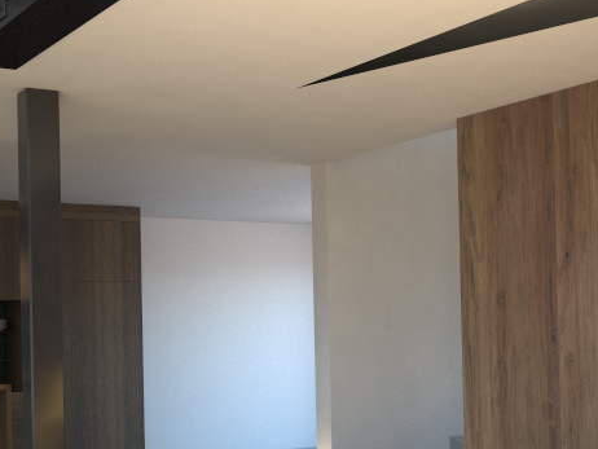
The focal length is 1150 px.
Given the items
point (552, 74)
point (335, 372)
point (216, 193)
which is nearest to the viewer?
point (552, 74)

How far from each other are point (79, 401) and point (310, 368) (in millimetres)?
3286

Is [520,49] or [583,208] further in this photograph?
[583,208]

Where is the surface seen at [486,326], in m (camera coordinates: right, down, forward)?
(1.16, 0.63, 7.06)

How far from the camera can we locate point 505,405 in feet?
22.5

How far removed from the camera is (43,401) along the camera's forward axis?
6.33m

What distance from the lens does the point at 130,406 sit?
1173 cm

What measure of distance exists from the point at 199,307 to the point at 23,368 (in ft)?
22.2

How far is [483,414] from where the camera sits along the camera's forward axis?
7.05m

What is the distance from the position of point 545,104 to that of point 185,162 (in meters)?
3.37

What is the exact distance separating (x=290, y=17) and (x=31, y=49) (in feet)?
4.30

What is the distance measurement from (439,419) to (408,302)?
1.00 metres

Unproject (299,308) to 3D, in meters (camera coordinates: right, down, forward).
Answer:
(0.01, 1.01, 13.85)

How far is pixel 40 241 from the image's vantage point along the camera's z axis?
6424mm

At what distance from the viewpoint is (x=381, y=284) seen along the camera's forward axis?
928 cm

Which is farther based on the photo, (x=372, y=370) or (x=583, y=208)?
(x=372, y=370)

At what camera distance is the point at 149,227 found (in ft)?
42.6

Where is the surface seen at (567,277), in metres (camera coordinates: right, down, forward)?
(1.53, 0.30, 6.45)

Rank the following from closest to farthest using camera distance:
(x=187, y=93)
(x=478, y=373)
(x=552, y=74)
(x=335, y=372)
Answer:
(x=552, y=74), (x=187, y=93), (x=478, y=373), (x=335, y=372)

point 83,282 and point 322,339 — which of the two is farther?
point 83,282

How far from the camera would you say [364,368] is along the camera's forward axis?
30.0 ft

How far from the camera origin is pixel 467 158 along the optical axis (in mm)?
7292

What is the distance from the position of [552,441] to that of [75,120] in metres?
3.55
